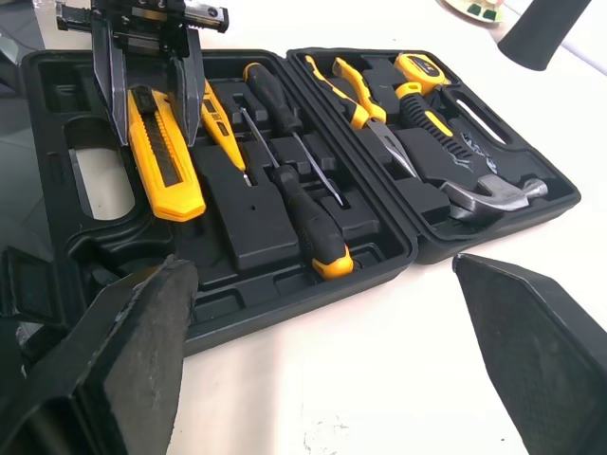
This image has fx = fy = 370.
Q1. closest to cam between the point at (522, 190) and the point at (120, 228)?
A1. point at (120, 228)

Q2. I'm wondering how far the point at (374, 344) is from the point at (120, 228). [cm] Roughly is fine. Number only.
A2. 15

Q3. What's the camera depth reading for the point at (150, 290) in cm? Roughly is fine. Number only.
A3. 7

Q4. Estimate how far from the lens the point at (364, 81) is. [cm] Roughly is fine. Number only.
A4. 34

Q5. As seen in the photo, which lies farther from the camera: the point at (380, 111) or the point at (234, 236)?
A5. point at (380, 111)

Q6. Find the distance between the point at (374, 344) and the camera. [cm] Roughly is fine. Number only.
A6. 21

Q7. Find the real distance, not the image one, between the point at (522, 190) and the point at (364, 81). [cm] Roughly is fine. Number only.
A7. 16

